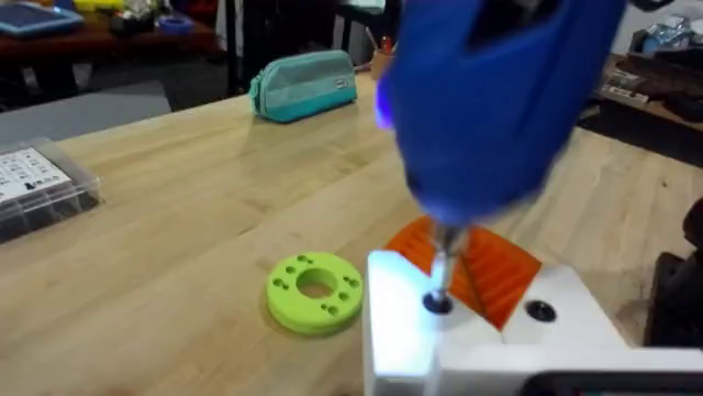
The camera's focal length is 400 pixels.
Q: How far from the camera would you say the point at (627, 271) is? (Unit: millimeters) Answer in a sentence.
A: Relative to the camera, the point at (627, 271) sits at a depth of 451mm.
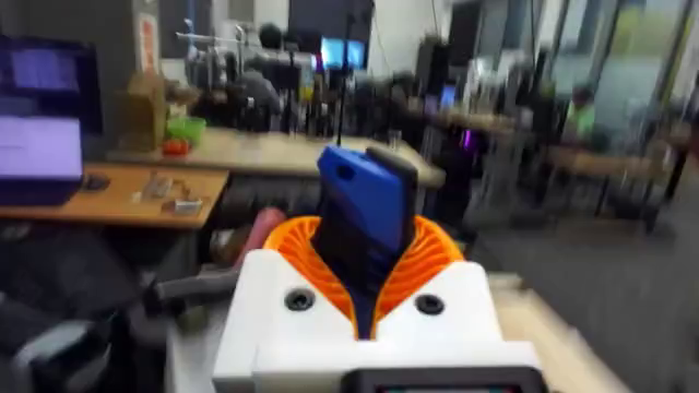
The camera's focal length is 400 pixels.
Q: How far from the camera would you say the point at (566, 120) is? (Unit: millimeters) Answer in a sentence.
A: Relative to the camera, the point at (566, 120) sits at a depth of 3671mm.
